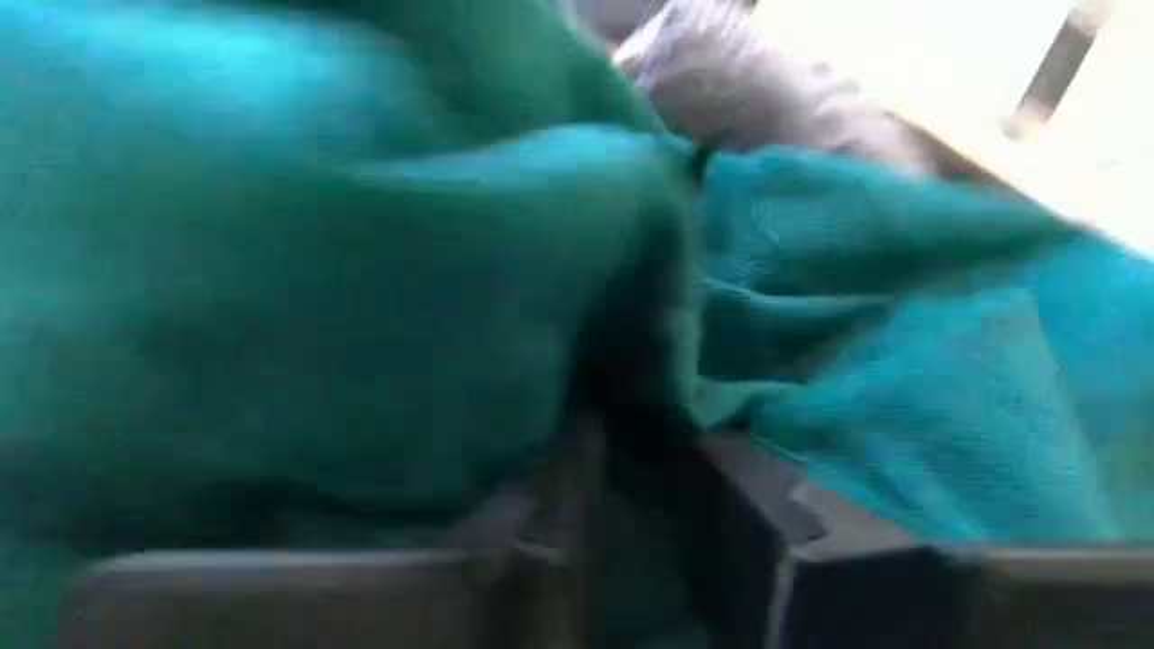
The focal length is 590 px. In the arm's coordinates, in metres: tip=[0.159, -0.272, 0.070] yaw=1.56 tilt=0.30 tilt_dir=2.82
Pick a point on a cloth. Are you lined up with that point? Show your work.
Cloth: pixel (357, 226)
Spot straight below the gripper: (642, 424)
Error right in the image ≈ -0.040 m
Error up in the image ≈ 0.033 m
Image right, in the arm's axes = (cos(yaw), sin(yaw)) = (cos(1.56), sin(1.56)) = (0.011, 1.000)
Image up, in the arm's axes = (-sin(yaw), cos(yaw)) = (-1.000, 0.011)
Move = error right × image right + error up × image up = -0.040 × (0.011, 1.000) + 0.033 × (-1.000, 0.011) = (-0.033, -0.040) m
Target = tip + move = (0.159, -0.272) + (-0.033, -0.040) = (0.126, -0.312) m
Length of the move = √((-0.033)² + (-0.040)²) = 0.052 m
Lined up (within 0.02 m)? 0.052 ≥ 0.02, so no
